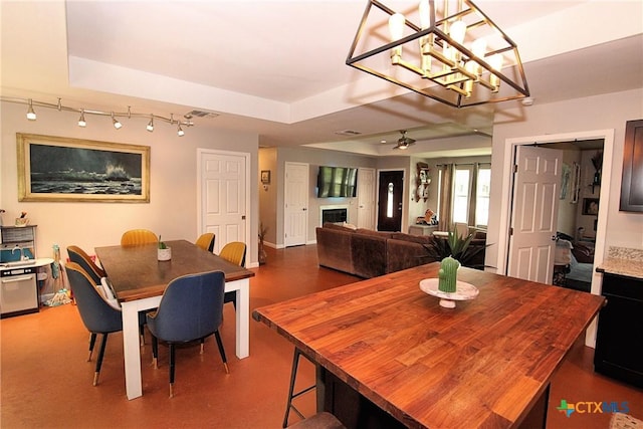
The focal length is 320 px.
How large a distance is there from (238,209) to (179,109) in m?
2.08

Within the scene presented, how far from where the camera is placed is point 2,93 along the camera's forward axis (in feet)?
11.2

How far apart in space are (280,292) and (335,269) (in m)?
1.46

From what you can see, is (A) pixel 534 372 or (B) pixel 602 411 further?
(B) pixel 602 411

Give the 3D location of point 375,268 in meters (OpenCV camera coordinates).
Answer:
(0.82, 0.83, 4.92)

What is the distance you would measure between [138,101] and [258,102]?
1.39m

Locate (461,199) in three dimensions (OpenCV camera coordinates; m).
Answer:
(3.88, -0.42, 8.90)

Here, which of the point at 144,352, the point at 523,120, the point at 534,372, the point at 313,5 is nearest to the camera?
the point at 534,372

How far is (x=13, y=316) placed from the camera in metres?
3.48

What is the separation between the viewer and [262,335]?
3.22 metres

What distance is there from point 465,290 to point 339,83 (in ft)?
8.81

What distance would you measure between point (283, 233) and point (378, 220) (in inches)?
134

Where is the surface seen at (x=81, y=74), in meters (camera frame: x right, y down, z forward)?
(-2.25, -1.31, 3.02)

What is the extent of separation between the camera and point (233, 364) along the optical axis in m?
2.69

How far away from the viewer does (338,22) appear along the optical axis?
2.25 metres

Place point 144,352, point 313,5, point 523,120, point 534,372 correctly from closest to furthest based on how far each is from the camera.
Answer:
point 534,372, point 313,5, point 144,352, point 523,120

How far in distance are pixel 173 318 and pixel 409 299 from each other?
160cm

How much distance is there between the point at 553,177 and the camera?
4.02 metres

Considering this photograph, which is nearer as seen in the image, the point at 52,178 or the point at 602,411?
the point at 602,411

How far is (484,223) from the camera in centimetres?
848

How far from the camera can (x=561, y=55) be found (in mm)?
2152

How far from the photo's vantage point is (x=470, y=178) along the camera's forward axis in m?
8.69

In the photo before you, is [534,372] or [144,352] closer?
[534,372]
